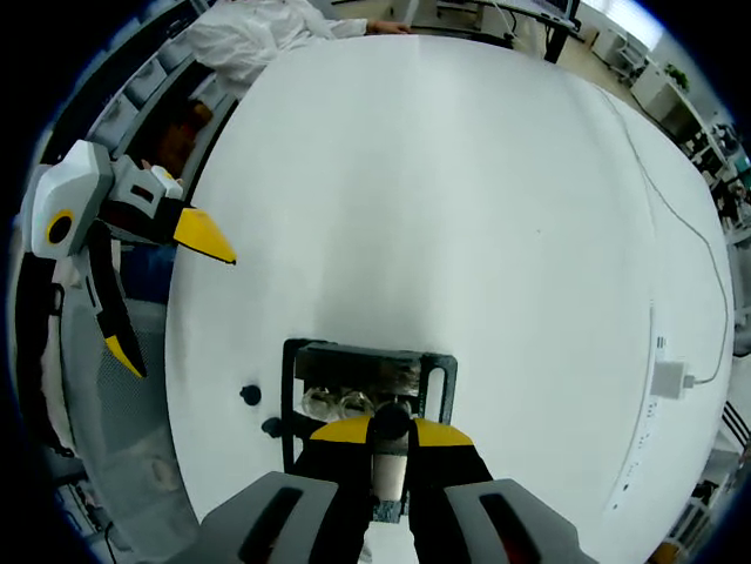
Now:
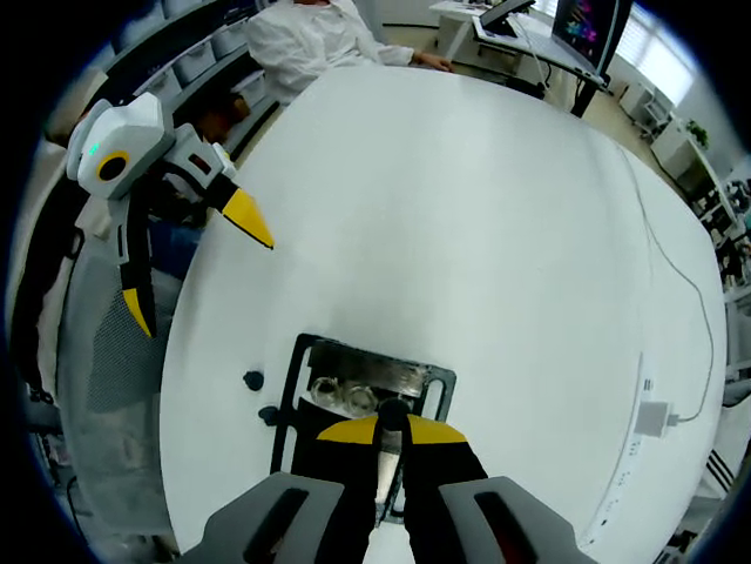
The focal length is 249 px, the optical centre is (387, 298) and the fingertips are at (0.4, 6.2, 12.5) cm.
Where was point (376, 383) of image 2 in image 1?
[369, 386]
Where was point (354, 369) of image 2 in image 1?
[346, 374]
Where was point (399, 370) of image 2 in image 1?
[392, 370]
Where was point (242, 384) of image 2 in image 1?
[240, 401]
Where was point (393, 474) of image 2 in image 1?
[403, 478]
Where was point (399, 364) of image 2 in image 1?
[391, 364]
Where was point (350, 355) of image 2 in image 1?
[339, 360]
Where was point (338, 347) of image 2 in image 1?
[325, 353]
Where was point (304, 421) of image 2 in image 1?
[306, 428]
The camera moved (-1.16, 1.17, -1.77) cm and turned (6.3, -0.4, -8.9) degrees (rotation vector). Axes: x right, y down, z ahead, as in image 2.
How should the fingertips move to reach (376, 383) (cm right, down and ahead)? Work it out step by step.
Same point in image 1: (369, 386)
Lens distortion: small
With the camera's turn undone = (369, 386) rotated by (-6.3, 0.4, 8.9) degrees = (354, 414)
Shift in y = 414 − 383 = 31 px
Pixels from centre = 414 − 298 = 116 px
Depth = (focal length × move down − pixels from centre × move ahead) / shift = (249 × 1.17 − 116 × (-1.77)) / 31 = (291.33 − (-205.32)) / 31 = 496.65 / 31 = 16.0 cm
Right of the camera ≈ -0.8 cm
Down from the camera ≈ 5.7 cm
Offset = (right, down, depth) − fingertips = (-0.8, 5.7, 16.0) − (0.4, 6.2, 12.5) = (-1.2, -0.5, 3.5) cm
Between the fingers? no
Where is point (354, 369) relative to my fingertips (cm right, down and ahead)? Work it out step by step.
Same point in image 1: (346, 374)
Lens distortion: small
With the camera's turn undone = (346, 374) rotated by (-6.3, 0.4, 8.9) degrees = (332, 397)
Shift in y = 397 − 369 = 28 px
Pixels from centre = 397 − 298 = 99 px
Depth = (focal length × move down − pixels from centre × move ahead) / shift = (249 × 1.17 − 99 × (-1.77)) / 28 = (291.33 − (-175.23)) / 28 = 466.56 / 28 = 16.7 cm
Right of the camera ≈ -2.2 cm
Down from the camera ≈ 4.9 cm
Offset = (right, down, depth) − fingertips = (-2.2, 4.9, 16.7) − (0.4, 6.2, 12.5) = (-2.6, -1.3, 4.2) cm
Between the fingers? no
